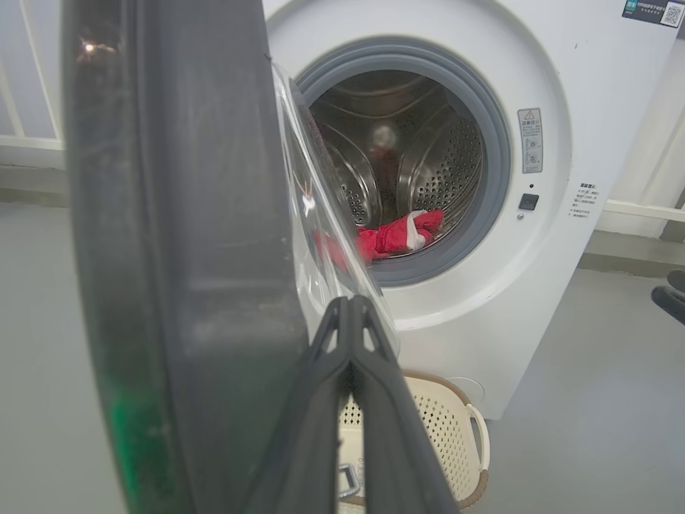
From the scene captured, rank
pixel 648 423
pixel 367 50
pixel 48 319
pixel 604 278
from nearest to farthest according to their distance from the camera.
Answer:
pixel 367 50
pixel 648 423
pixel 48 319
pixel 604 278

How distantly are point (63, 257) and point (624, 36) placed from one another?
1.487 meters

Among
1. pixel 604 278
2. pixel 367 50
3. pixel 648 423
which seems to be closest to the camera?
pixel 367 50

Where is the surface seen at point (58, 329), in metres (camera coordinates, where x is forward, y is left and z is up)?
(0.855, 0.708, -0.181)

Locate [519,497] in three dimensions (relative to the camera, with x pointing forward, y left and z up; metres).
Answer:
(0.565, -0.308, -0.419)

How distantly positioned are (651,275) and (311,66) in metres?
1.565

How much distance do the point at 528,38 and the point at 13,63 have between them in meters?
1.723

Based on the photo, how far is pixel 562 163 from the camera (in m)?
0.442

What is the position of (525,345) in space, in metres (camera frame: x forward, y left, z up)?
(0.572, -0.310, -0.150)

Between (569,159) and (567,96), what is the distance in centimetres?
7.6

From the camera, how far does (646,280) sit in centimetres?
130.2

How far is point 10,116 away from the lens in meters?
1.364

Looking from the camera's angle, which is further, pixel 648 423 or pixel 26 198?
pixel 26 198

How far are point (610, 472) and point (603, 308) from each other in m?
0.657

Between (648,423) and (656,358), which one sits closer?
(648,423)

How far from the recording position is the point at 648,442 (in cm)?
67.2

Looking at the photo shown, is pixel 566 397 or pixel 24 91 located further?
pixel 24 91

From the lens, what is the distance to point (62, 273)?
42.37 inches

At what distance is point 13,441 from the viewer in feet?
1.932

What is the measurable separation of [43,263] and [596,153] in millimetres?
1478

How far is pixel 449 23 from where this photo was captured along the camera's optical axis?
39.3cm

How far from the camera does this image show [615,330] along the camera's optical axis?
1.008 m

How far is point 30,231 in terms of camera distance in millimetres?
1309
